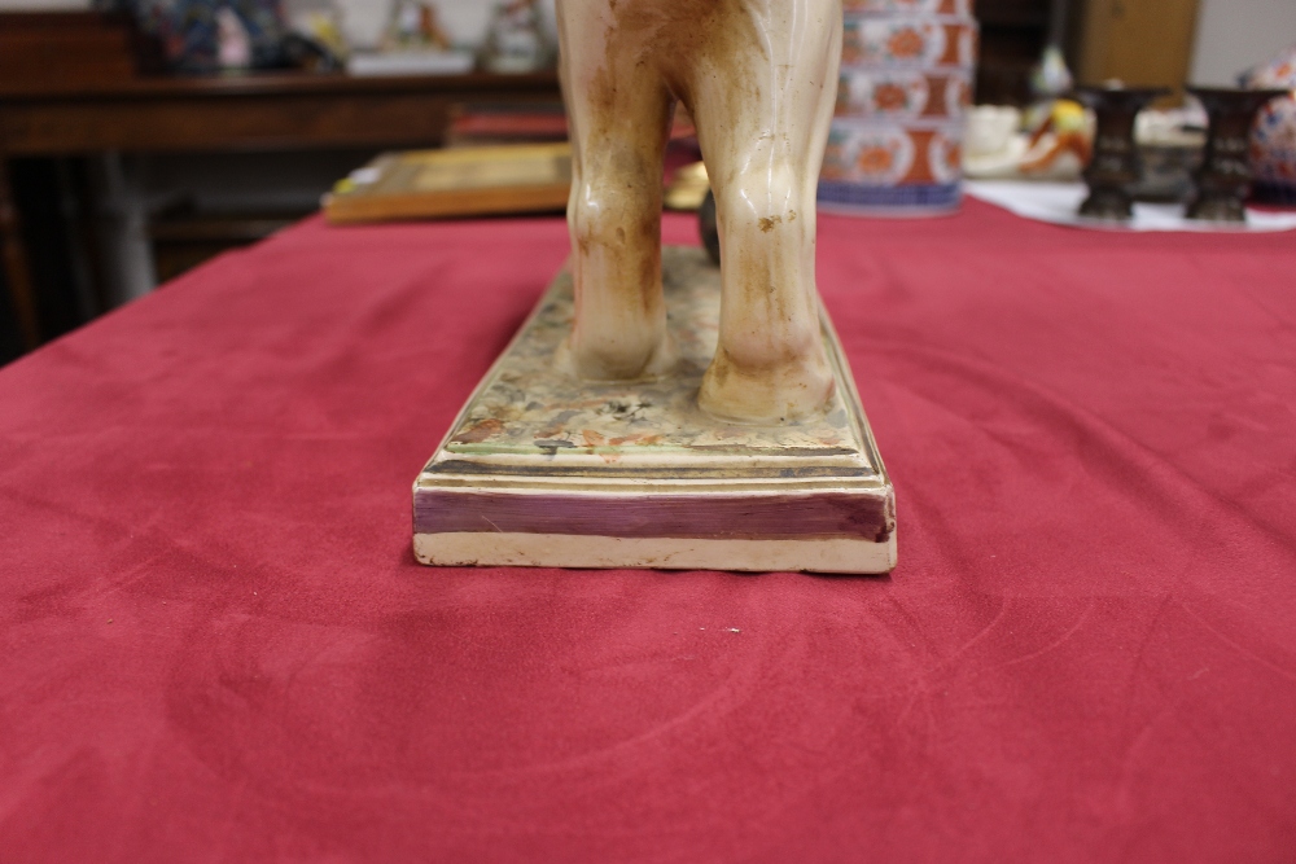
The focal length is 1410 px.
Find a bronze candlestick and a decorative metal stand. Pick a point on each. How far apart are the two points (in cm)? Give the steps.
Bronze candlestick: pixel (1226, 152), depth ≈ 157.5 cm
Decorative metal stand: pixel (1113, 149), depth ≈ 162.5 cm
Offset across the image ≈ 11.0 cm
Depth offset = 162.5 - 157.5 = 5.0 cm
Straight-line distance = sqrt(offset across the image^2 + depth offset^2) = sqrt(11.0^2 + 5.0^2) = 12.1 cm
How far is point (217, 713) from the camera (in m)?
0.709
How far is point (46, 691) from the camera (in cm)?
72.6
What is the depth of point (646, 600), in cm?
79.7
